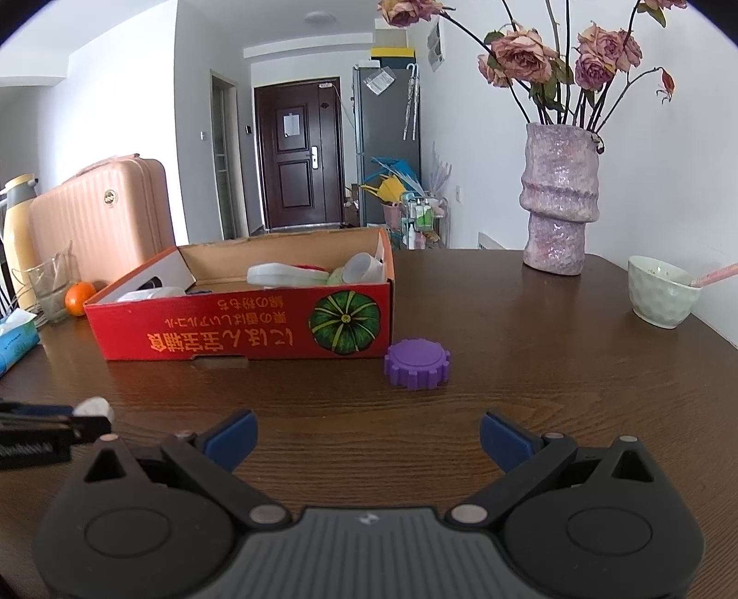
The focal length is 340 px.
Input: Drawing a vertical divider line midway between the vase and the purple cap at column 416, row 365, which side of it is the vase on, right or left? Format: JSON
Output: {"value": "right"}
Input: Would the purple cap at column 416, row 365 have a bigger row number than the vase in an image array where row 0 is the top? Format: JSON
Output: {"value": "yes"}
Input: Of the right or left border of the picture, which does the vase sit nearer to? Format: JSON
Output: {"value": "right"}
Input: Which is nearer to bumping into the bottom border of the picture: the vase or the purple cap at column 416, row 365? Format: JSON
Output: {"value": "the purple cap"}
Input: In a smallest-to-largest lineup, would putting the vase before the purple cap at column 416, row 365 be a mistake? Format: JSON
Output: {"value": "yes"}
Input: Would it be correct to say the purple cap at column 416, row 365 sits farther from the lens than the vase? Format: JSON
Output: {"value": "no"}
